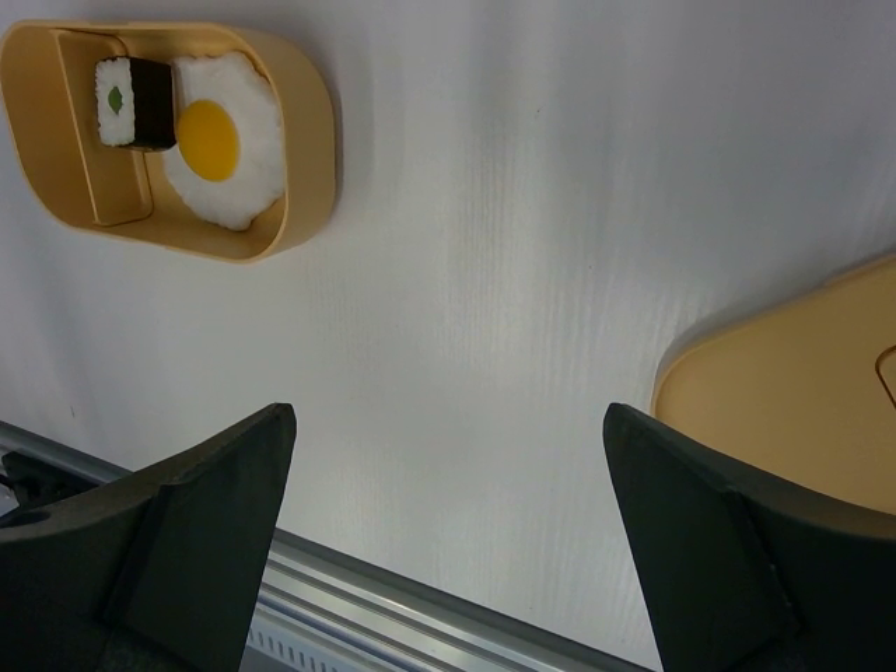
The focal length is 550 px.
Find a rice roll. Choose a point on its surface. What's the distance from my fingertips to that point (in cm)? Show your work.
Where the fingertips would meet: pixel (447, 413), depth ≈ 14.9 cm
Rice roll: pixel (135, 87), depth ≈ 26.0 cm
Ahead = object depth - fingertip depth = 26.0 - 14.9 = 11.1 cm
Right of the fingertips ≈ -15.1 cm
Down from the fingertips ≈ -14.1 cm
Distance = sqrt(ahead^2 + right^2 + down^2) = sqrt(11.1^2 + (-15.1)^2 + (-14.1)^2) = 23.5 cm
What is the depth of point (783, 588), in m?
0.07
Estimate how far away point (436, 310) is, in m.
0.27
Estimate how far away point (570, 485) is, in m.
0.28
